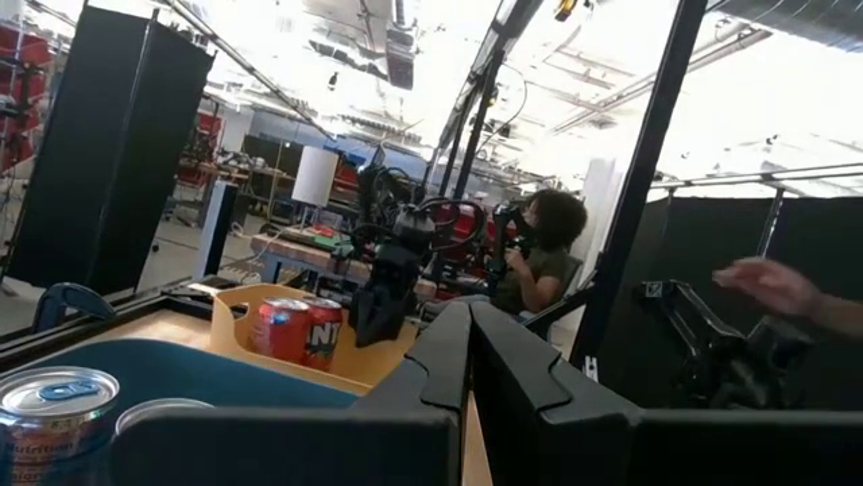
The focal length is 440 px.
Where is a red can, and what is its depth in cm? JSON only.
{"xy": [283, 326], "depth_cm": 48.5}
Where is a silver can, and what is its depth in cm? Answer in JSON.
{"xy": [58, 398], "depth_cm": 22.1}
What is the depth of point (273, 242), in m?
1.73
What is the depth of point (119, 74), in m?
2.30
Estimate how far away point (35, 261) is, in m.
2.48
